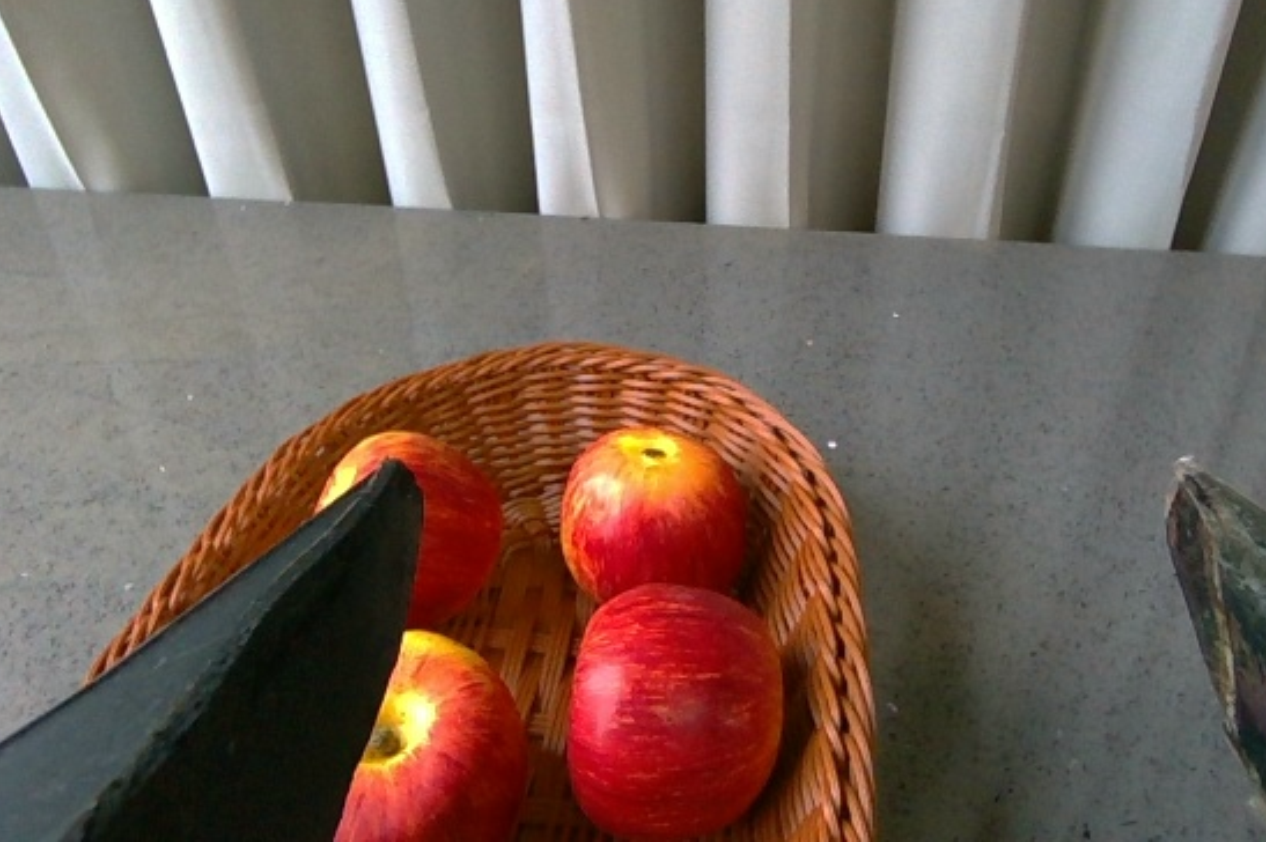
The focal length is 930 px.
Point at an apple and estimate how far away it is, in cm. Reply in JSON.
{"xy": [674, 690], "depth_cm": 25.6}
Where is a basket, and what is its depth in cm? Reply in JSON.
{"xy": [521, 408], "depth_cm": 43.1}
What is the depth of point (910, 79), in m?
0.642
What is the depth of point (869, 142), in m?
0.703
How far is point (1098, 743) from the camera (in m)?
0.339
